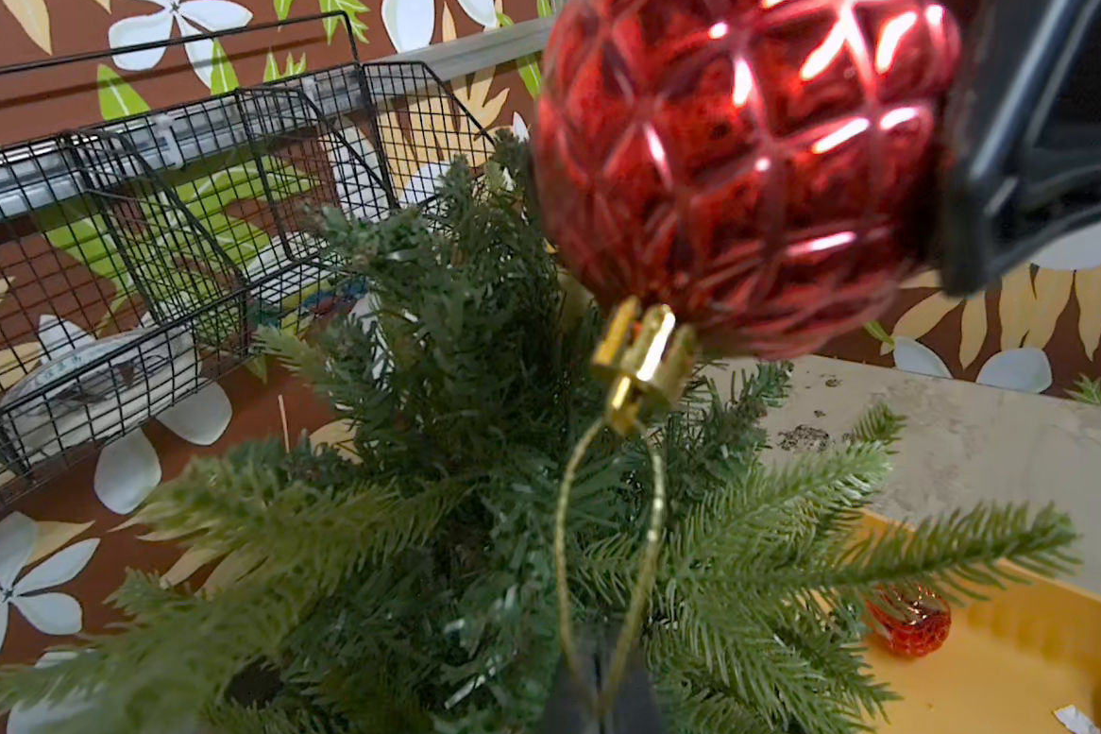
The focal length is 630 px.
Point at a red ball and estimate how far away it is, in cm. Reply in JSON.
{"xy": [755, 42], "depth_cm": 6.1}
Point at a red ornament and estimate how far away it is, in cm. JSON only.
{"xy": [913, 633], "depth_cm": 42.8}
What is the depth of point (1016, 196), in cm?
7.0
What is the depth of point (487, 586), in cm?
12.6
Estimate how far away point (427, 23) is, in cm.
63.9
